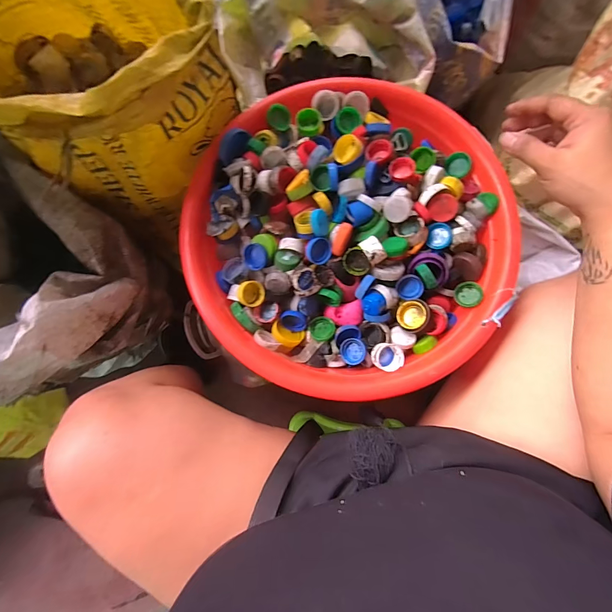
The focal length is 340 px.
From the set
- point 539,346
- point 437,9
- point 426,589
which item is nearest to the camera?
point 426,589

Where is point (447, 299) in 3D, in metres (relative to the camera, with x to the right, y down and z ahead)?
(0.178, -0.008, 0.428)

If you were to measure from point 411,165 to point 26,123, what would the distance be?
408 mm

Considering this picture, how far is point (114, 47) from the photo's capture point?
0.462 metres

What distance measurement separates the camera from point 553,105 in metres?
0.299

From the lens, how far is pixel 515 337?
0.404 m

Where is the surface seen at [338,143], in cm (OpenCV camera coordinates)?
(3.9, -19.6, 41.2)

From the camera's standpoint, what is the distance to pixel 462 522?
198mm

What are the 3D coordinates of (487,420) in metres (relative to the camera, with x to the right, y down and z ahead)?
(0.206, 0.129, 0.388)

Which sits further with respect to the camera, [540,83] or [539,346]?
[540,83]

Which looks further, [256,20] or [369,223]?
[256,20]

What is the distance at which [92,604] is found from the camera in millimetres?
693

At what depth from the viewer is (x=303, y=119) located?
42.5 centimetres

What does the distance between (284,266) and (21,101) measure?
0.278m

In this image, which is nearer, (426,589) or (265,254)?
(426,589)

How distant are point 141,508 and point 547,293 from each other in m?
0.484

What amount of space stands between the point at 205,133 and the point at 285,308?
0.251 meters

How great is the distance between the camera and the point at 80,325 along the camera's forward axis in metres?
0.417

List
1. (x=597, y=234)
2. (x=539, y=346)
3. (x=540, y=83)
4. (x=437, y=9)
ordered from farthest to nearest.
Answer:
(x=540, y=83), (x=437, y=9), (x=539, y=346), (x=597, y=234)

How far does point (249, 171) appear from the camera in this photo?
397mm

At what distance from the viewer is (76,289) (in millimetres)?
445

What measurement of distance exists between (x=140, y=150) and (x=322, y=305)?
0.277 m

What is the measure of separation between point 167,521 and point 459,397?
0.346 m
